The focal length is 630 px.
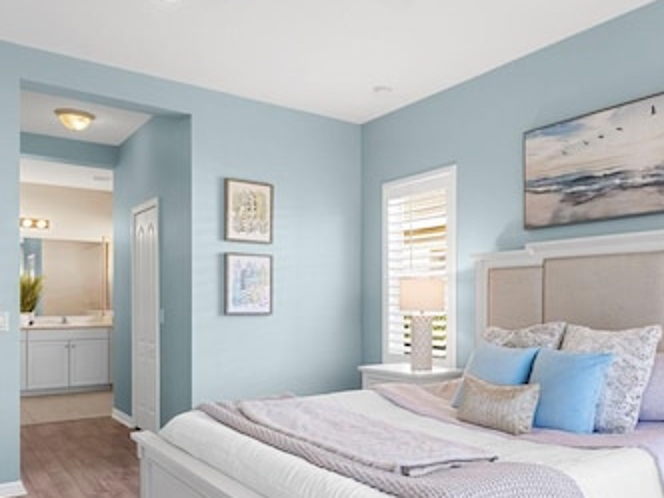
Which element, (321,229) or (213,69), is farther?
(321,229)

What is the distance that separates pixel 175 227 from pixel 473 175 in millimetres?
2442

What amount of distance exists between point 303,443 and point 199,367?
2.82m

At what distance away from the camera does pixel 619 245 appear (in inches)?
126

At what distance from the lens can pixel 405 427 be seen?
254cm

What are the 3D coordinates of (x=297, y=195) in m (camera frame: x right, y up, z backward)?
(-0.25, 0.43, -5.40)

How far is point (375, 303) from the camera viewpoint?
5441mm

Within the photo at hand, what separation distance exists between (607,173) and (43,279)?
8171mm

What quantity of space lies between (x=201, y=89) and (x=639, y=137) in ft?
10.6

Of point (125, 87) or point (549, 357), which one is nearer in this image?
point (549, 357)

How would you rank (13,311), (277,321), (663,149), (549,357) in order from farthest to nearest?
(277,321), (13,311), (663,149), (549,357)

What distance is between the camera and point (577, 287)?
336cm

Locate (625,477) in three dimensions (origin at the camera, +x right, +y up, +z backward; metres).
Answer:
(0.93, -0.72, -1.81)

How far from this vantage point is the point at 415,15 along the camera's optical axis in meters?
3.61

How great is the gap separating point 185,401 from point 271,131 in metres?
2.23

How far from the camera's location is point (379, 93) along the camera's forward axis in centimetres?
490

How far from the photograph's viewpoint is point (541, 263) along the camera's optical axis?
3687 millimetres

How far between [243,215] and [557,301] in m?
2.62

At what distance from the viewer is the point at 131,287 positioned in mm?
6915

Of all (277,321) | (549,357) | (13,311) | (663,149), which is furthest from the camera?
(277,321)

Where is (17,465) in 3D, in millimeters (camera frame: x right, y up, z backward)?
(-1970, -1404, -4333)

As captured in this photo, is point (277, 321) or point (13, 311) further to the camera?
point (277, 321)

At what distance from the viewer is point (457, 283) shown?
4.51 m
